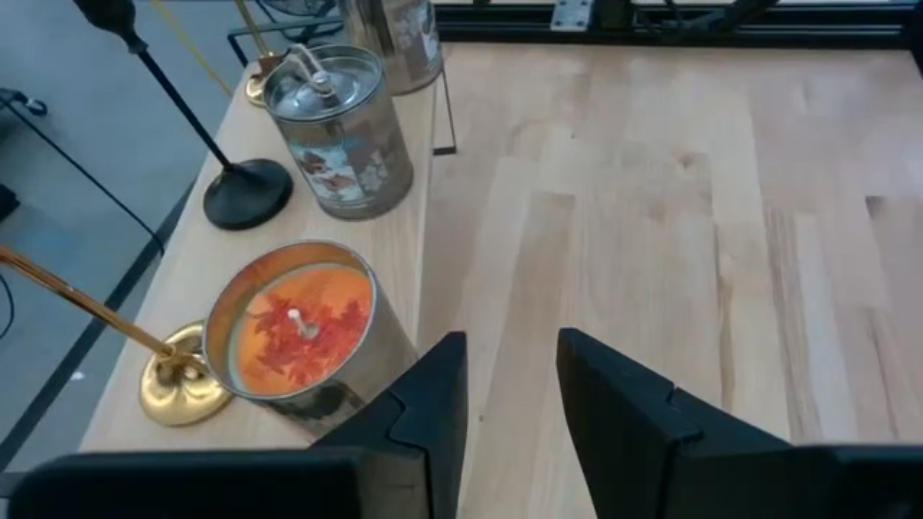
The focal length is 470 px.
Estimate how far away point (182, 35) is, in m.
2.48
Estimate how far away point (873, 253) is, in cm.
44.2
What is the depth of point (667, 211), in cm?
49.6
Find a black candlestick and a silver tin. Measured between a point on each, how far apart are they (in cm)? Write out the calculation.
Black candlestick: at (248, 193), depth ≈ 34.8 cm
Silver tin: at (322, 404), depth ≈ 18.1 cm
Difference across the image ≈ 15.1 cm
Depth difference = 34.8 − 18.1 = 16.7 cm
Total distance = √(difference across the image² + depth difference²) = √(15.1² + 16.7²) = 22.5 cm
